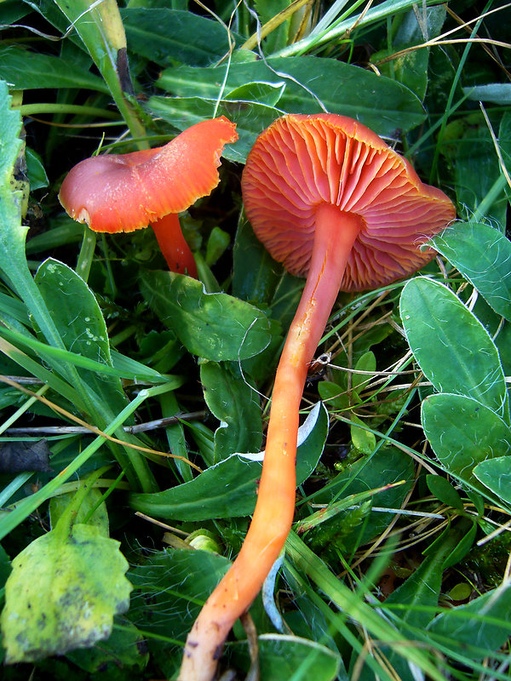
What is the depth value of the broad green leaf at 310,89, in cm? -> 12.3 centimeters
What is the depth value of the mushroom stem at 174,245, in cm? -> 12.1 centimeters
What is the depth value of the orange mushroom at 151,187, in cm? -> 10.3 centimeters
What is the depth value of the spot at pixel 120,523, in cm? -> 11.3 centimeters
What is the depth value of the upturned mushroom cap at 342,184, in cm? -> 11.0 centimeters
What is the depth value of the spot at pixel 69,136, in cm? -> 13.0 centimeters
